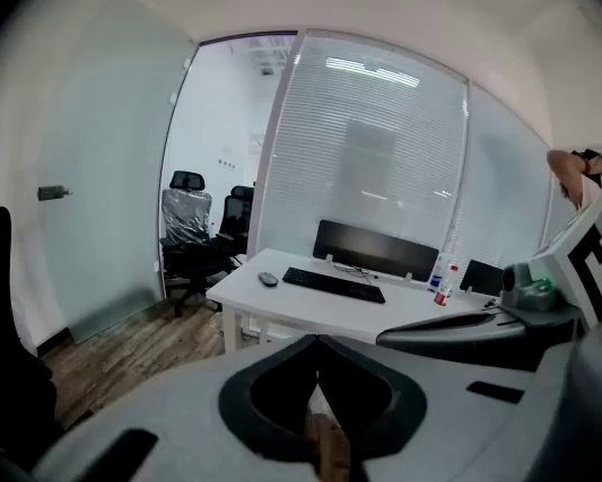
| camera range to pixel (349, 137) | 931mm. |
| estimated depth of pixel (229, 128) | 2287mm. |
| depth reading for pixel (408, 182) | 914mm. |
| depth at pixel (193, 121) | 1599mm. |
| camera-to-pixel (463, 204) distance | 853mm. |
